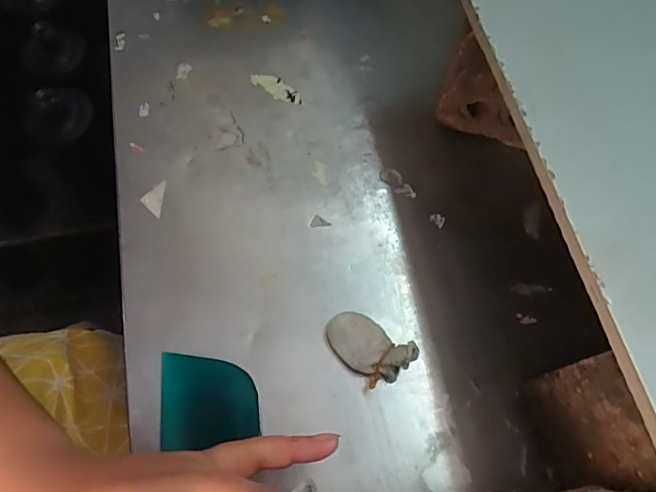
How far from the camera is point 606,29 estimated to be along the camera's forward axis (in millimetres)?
303

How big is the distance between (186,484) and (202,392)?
10.6 centimetres

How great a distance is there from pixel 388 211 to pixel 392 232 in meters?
0.017

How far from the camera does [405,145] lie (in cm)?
39.3

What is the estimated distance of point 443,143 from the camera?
0.392 meters

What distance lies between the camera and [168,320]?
324 mm

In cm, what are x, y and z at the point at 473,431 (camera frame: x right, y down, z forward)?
(8.8, 11.3, 31.0)

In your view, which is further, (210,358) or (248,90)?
(248,90)

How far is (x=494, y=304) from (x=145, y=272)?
23.8cm

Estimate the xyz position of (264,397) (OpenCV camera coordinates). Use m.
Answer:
(-0.040, 0.093, 0.307)

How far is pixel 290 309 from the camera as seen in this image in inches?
12.98

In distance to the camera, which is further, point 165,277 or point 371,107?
point 371,107

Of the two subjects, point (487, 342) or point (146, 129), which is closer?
point (487, 342)

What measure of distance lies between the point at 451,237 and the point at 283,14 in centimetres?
24.3

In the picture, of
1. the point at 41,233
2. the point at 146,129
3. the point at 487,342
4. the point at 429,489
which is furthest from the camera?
the point at 41,233

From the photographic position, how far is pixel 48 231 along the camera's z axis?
0.645 meters

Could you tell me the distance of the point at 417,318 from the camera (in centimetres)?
33.5

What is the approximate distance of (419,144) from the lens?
392 mm

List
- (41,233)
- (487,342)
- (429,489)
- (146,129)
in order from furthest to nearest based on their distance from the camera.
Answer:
(41,233) > (146,129) > (487,342) > (429,489)

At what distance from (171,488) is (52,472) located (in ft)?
0.204

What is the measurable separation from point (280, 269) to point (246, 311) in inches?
1.48

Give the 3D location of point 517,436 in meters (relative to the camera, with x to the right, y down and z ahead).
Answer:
(0.115, 0.115, 0.312)

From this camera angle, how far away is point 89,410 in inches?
15.20
